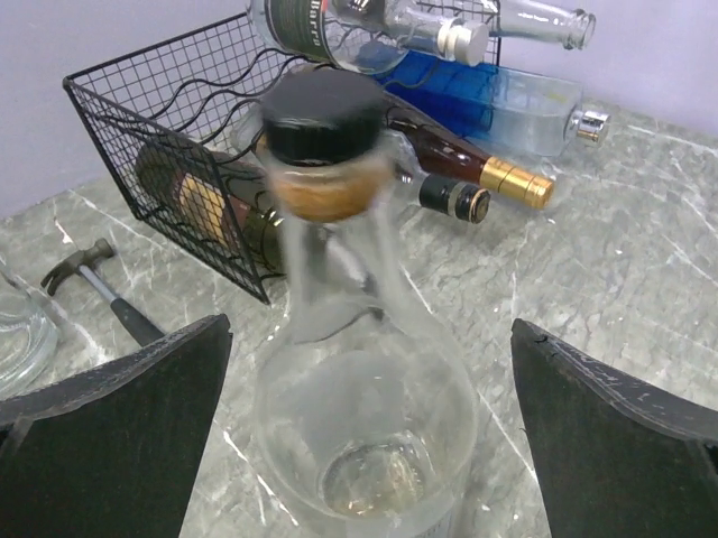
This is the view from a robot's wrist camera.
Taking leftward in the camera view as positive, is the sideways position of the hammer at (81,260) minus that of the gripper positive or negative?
Positive.
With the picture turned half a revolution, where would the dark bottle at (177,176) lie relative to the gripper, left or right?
Right.
